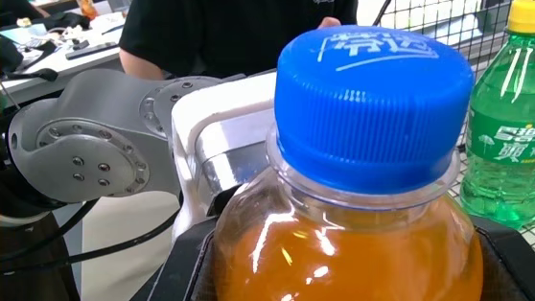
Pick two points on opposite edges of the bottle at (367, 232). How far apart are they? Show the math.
Actual size ≈ 5.2 cm
Endpoints: (216, 232), (474, 232)
Apparent size = 474 - 216 = 258 px
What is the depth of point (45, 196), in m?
0.223
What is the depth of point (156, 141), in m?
0.187
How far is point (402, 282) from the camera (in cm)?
6.5
